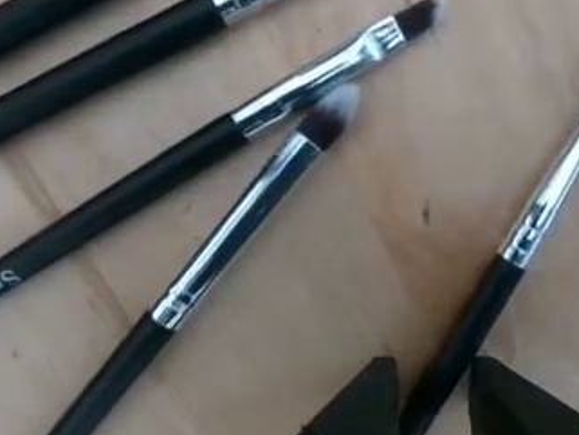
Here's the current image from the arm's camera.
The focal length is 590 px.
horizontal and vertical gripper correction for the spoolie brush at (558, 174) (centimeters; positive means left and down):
-2, -4
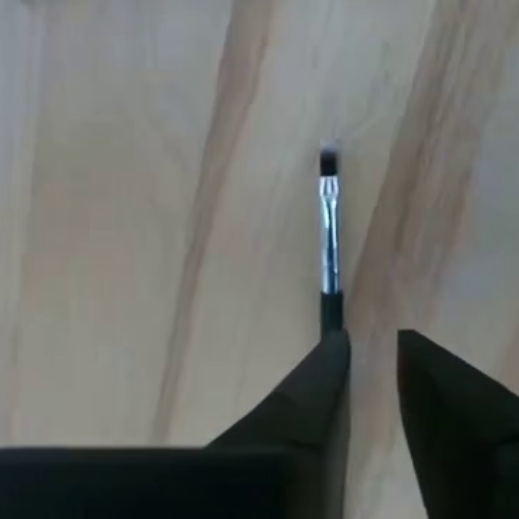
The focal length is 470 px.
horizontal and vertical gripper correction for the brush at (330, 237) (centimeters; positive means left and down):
1, -2
